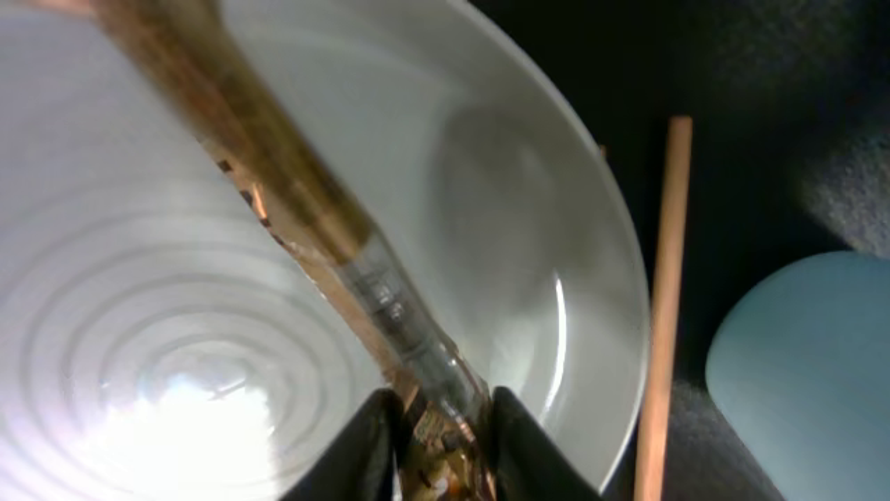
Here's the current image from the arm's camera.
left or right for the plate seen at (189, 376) The plate seen at (189, 376)? left.
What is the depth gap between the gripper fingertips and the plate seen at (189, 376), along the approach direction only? It's 0.009 metres.
